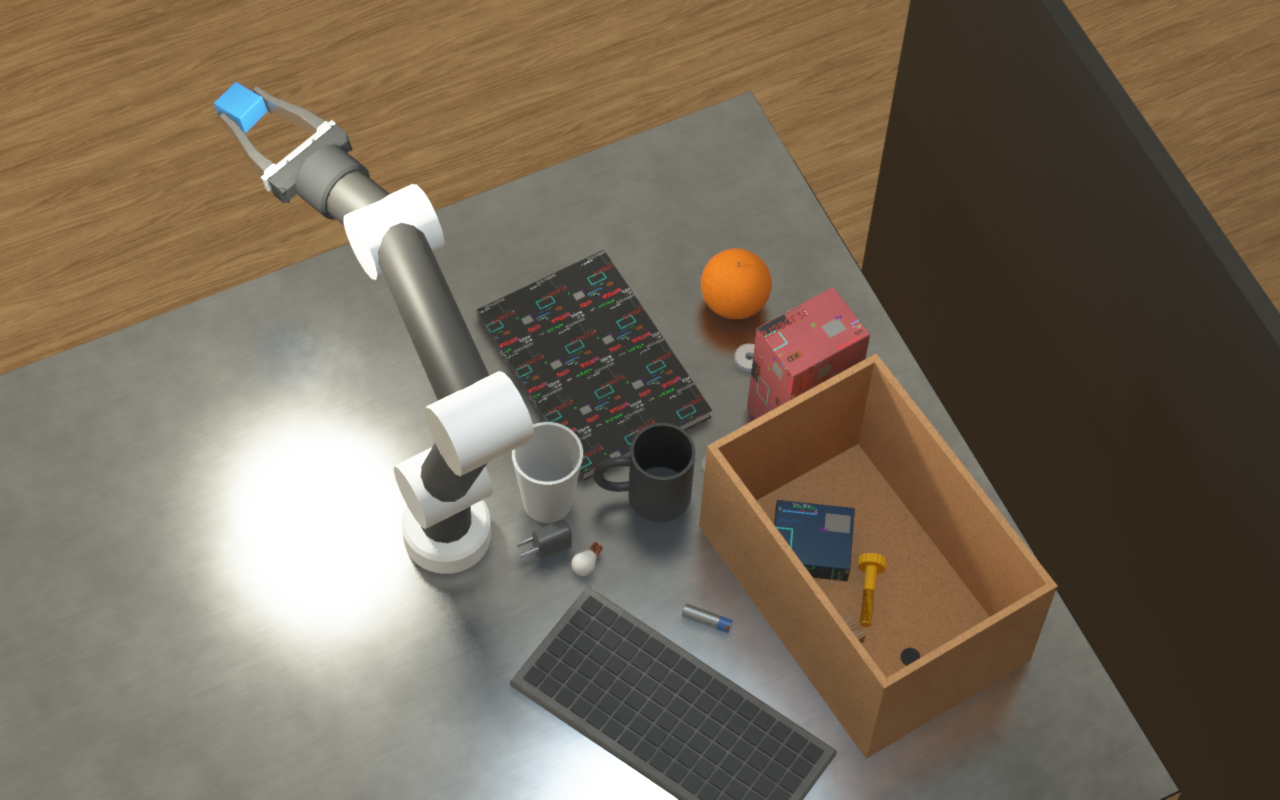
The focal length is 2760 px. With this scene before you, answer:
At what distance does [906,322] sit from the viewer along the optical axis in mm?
3519

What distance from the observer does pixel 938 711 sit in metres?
2.709

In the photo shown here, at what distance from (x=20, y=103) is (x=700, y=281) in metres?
1.607

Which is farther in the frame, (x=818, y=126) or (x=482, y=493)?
(x=818, y=126)

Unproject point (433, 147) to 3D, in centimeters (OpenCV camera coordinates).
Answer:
(-31.1, -38.1, 416.0)

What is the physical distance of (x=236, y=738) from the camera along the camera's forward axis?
2688mm

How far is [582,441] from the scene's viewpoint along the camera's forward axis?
2845 millimetres

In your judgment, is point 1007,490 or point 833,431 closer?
point 833,431

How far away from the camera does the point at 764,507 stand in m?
2.828

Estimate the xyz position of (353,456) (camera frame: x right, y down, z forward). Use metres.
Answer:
(-0.296, 0.058, 2.847)

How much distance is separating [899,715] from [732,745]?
0.167m

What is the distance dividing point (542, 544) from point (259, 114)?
1.697ft

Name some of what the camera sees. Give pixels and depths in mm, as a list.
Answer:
- keyboard (667, 710): 2701 mm
- mug (655, 472): 2843 mm

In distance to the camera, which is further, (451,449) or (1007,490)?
(1007,490)

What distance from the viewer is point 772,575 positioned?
8.799 ft

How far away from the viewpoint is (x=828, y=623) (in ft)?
8.536

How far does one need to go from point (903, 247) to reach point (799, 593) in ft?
2.932

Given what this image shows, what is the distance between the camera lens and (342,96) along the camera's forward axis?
4.202m
